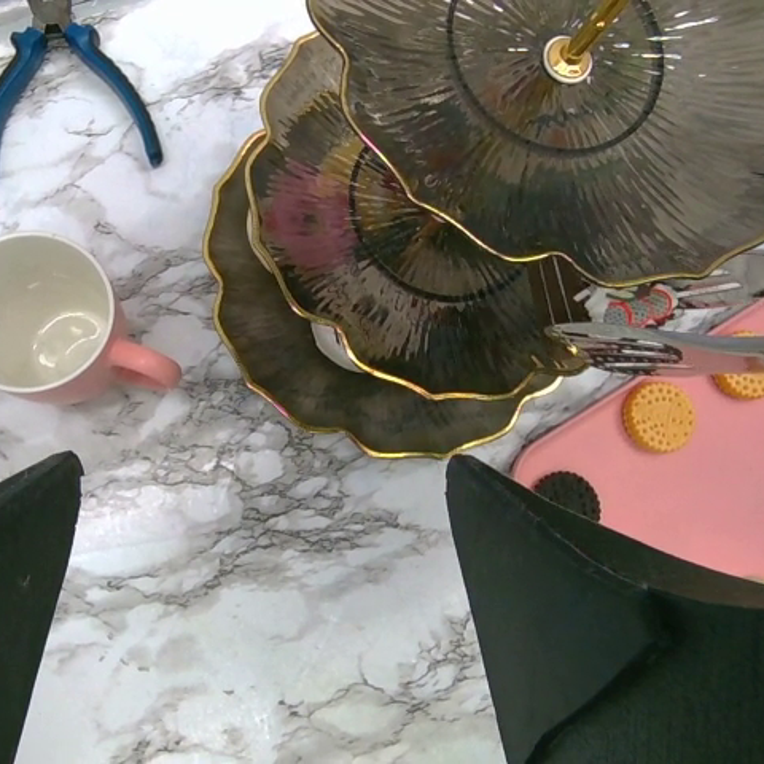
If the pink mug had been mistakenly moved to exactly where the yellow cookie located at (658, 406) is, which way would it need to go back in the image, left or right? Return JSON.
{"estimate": "left"}
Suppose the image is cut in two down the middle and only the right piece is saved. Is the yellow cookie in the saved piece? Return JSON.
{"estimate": "yes"}
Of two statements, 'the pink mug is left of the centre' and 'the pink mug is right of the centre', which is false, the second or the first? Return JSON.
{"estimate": "the second"}
